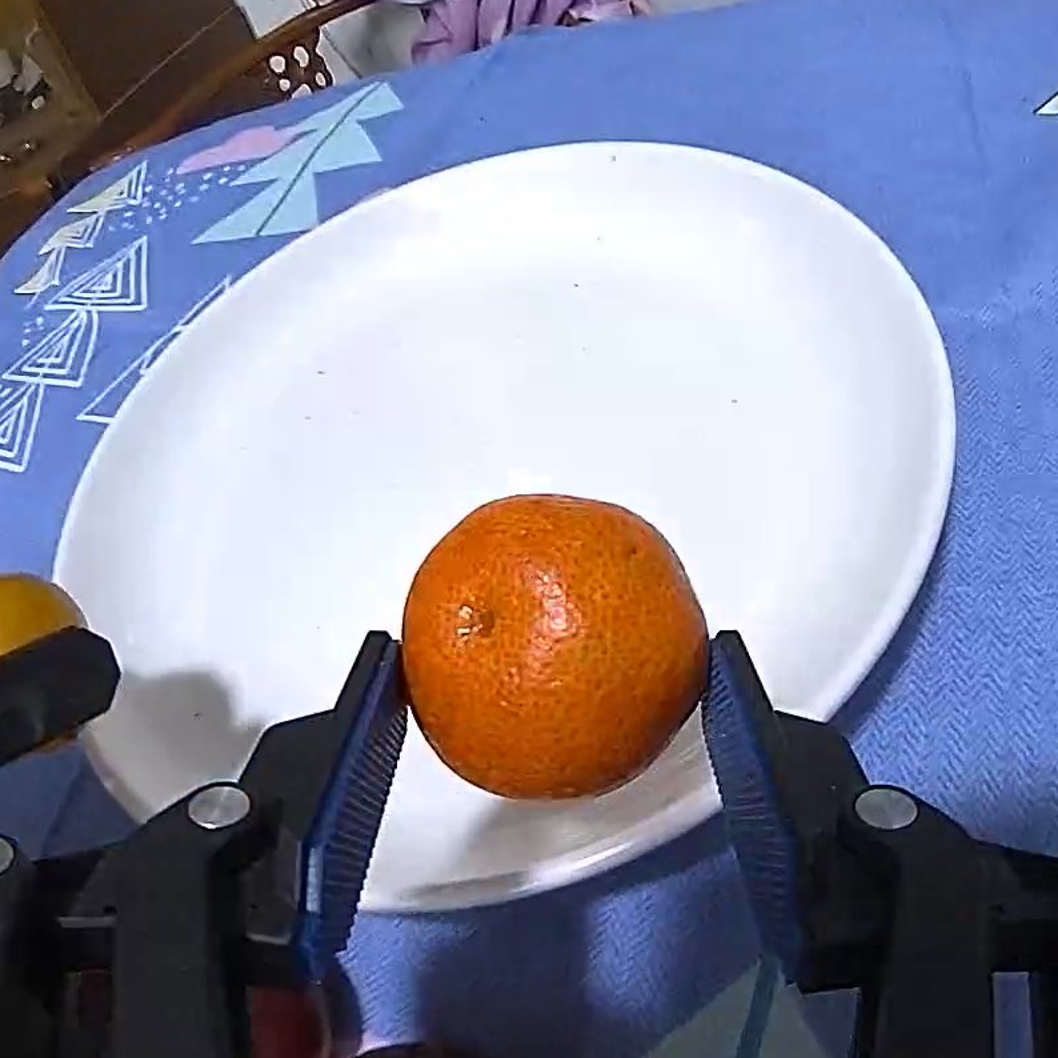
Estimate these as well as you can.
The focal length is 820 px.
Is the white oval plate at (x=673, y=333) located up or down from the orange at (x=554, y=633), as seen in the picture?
Up
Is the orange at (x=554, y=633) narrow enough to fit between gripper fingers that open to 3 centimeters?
No
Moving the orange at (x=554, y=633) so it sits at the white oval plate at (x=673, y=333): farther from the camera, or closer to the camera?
Farther
